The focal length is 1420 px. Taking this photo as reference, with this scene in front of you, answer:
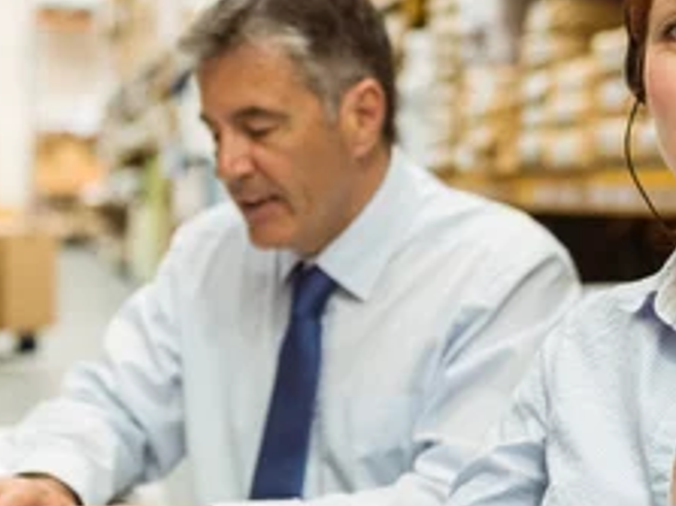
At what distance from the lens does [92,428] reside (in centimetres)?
186

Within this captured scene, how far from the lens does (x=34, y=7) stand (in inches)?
602

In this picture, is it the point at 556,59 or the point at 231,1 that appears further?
the point at 556,59

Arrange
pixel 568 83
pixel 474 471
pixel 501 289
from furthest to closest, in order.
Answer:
pixel 568 83
pixel 501 289
pixel 474 471

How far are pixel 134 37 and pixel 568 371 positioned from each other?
9682mm

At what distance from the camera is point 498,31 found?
3.40 metres

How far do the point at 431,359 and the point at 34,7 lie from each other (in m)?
14.2

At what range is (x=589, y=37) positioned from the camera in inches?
120

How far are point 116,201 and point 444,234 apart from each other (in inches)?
477

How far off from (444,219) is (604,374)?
716 millimetres

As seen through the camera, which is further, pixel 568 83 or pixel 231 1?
pixel 568 83

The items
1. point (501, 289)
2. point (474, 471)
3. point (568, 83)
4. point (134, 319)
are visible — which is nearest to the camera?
point (474, 471)

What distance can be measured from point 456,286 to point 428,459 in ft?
0.92

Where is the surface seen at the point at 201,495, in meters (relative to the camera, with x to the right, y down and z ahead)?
(-0.19, 0.35, 2.01)

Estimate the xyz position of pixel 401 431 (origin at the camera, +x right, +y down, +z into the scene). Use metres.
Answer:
(0.08, 0.23, 1.81)

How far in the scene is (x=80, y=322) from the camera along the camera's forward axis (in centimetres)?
860

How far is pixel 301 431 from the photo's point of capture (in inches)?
72.1

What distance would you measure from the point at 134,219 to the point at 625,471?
35.9 feet

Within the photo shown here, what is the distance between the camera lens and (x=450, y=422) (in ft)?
5.59

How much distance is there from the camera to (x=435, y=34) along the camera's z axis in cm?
379

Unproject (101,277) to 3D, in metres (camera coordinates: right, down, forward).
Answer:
(-2.13, 0.22, 12.74)

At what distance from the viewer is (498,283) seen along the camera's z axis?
1798mm
